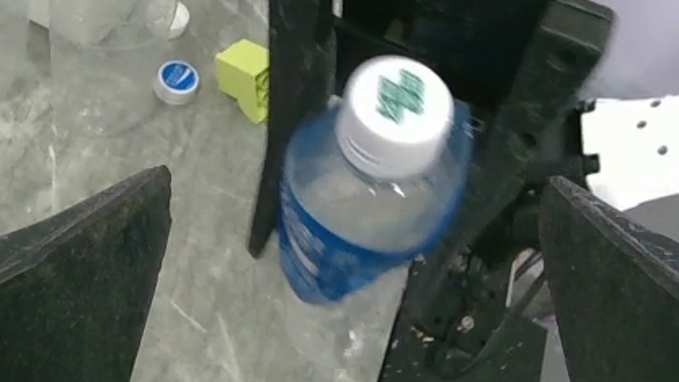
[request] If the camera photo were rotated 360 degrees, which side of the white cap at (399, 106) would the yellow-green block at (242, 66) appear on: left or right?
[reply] Left
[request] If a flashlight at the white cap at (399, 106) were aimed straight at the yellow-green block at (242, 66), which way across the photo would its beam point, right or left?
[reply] Left
